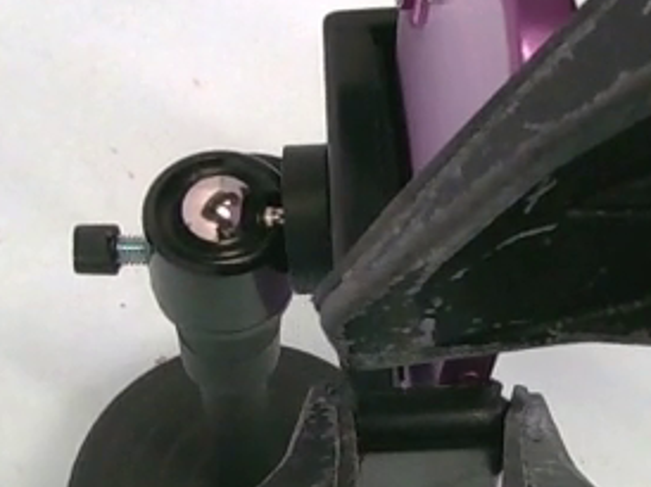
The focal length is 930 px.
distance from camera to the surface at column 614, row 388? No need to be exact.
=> 34 cm
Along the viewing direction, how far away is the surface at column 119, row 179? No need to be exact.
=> 39 cm
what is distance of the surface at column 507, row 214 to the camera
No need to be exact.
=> 9 cm
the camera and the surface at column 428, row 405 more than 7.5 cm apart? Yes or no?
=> Yes
